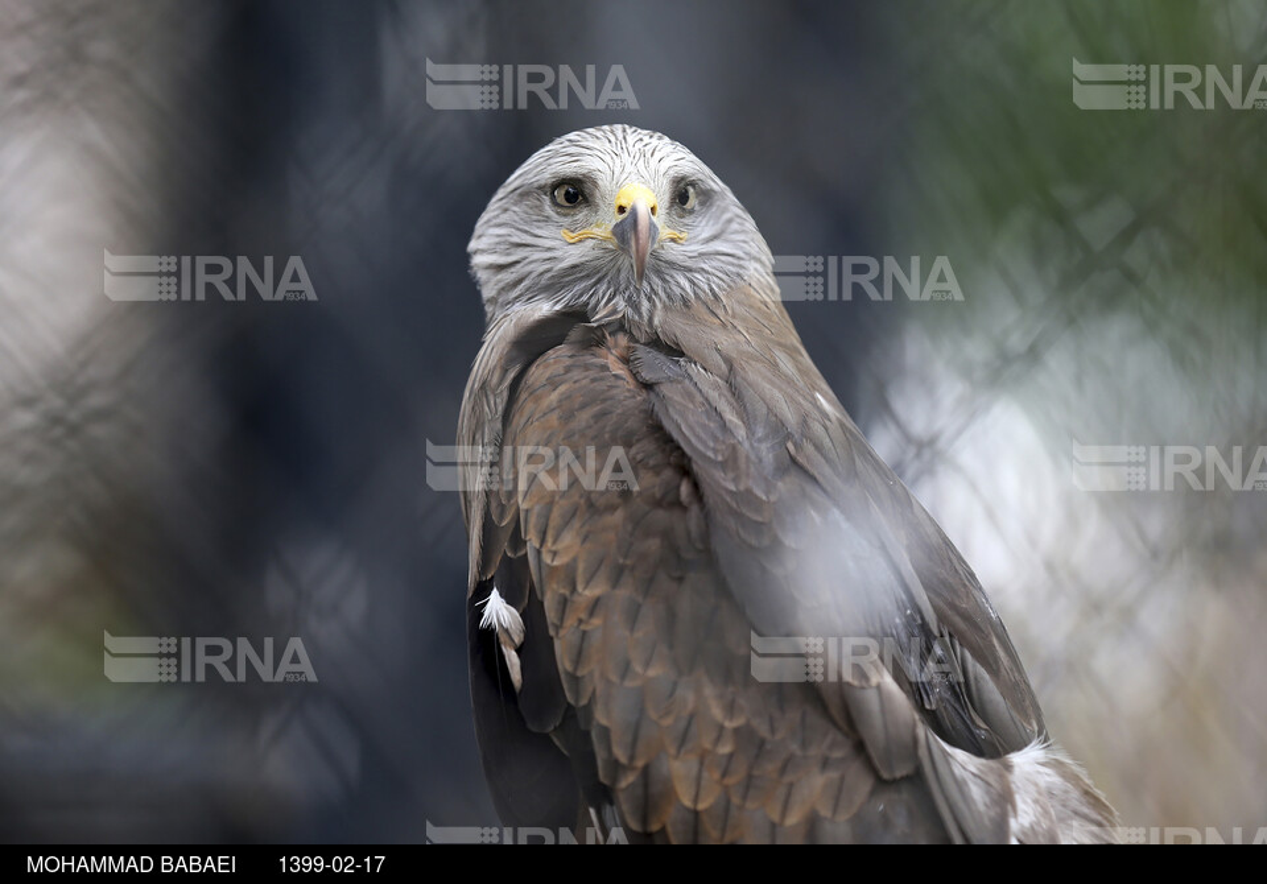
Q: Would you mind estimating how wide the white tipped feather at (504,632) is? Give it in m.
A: 0.010 m.
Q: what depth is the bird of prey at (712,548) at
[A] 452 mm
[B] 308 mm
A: [B] 308 mm
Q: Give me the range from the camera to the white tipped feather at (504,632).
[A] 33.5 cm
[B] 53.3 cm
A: [A] 33.5 cm
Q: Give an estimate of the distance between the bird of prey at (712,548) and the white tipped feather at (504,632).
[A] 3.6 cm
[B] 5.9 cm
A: [B] 5.9 cm
